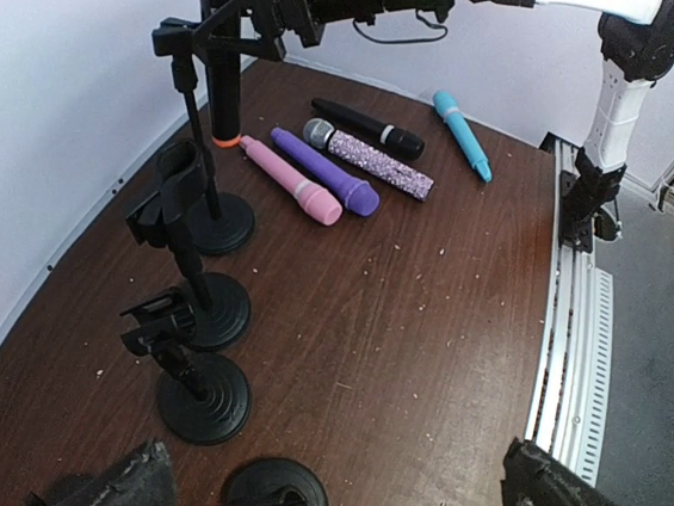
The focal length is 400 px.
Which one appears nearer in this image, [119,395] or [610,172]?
[119,395]

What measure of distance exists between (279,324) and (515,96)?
0.684 metres

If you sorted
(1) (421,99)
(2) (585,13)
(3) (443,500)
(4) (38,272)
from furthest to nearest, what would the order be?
(1) (421,99)
(2) (585,13)
(4) (38,272)
(3) (443,500)

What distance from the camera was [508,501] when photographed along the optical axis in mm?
85

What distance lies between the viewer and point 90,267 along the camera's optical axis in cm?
51.8

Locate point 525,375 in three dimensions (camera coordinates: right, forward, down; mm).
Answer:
(254, 485, 164)

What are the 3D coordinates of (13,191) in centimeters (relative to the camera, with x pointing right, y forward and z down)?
(-44.4, 42.6, -8.7)

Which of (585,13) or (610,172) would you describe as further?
(585,13)

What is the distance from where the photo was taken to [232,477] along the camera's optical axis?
1.273 ft

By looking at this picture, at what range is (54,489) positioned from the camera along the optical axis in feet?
1.099

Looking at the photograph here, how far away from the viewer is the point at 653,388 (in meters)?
0.476

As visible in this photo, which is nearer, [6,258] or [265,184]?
[6,258]

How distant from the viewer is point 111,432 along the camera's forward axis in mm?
397

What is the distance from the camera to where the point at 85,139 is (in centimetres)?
52.4

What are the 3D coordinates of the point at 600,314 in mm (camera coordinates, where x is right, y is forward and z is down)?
(424, 547, 97)

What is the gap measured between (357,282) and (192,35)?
368 mm

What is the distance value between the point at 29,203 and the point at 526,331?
739 mm

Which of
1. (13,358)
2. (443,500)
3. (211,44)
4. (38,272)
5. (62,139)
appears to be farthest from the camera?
(38,272)

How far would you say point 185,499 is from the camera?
367mm

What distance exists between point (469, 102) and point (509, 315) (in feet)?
1.711

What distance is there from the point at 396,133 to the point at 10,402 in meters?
0.736

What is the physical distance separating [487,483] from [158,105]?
786 millimetres

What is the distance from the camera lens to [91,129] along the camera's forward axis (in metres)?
0.529
